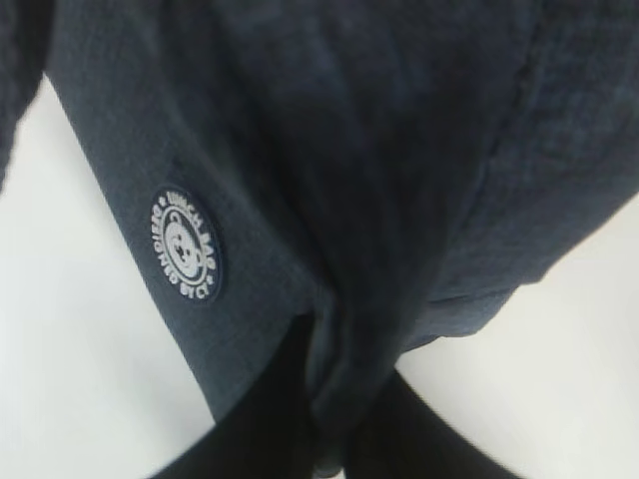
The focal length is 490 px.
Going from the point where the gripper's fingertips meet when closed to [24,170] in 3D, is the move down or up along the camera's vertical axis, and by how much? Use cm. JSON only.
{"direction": "up", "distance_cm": 5.6}

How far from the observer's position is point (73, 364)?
200 millimetres

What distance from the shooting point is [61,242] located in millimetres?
216

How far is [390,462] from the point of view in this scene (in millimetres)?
65

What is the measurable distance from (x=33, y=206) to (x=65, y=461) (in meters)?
0.108

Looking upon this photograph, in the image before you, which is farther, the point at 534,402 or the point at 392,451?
the point at 534,402

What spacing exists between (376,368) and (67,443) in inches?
6.31

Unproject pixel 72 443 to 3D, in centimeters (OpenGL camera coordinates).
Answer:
(-9.5, -8.5, -19.1)

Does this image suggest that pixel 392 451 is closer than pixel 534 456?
Yes

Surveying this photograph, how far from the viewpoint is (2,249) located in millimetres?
213

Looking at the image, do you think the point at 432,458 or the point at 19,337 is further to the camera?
the point at 19,337

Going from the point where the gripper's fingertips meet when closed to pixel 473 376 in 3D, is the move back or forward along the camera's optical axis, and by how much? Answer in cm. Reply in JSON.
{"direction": "forward", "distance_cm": 9.0}

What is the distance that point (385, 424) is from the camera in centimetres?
7.5

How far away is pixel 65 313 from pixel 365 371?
164 millimetres

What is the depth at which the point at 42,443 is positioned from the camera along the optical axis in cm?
19.1

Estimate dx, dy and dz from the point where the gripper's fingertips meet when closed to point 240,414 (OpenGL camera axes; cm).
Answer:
(-1.5, 0.1, 4.2)

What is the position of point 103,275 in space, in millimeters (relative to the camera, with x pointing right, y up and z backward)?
(-93, -22, -213)

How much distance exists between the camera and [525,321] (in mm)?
220

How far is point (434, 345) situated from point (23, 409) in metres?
0.168

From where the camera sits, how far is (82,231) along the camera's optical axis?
0.716 ft

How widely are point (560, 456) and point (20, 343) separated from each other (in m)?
0.225

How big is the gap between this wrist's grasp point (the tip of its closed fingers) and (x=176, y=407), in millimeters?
106

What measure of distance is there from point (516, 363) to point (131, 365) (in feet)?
0.532

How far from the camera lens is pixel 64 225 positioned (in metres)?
0.219

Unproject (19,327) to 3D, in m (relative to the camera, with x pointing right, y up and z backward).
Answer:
(-0.123, -0.043, -0.203)
